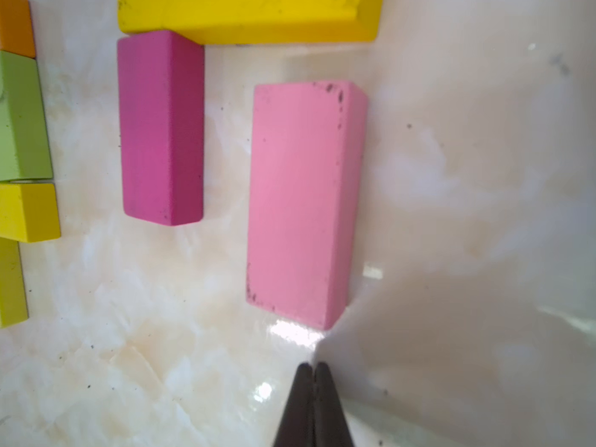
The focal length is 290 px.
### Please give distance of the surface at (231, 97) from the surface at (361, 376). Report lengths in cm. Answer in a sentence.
A straight line from the surface at (231, 97) to the surface at (361, 376) would be 10.0 centimeters long.

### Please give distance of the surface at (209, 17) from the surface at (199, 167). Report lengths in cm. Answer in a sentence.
A straight line from the surface at (209, 17) to the surface at (199, 167) would be 4.6 centimeters long.

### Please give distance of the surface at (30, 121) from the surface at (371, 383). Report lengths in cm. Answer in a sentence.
A straight line from the surface at (30, 121) to the surface at (371, 383) would be 20.9 centimeters long.

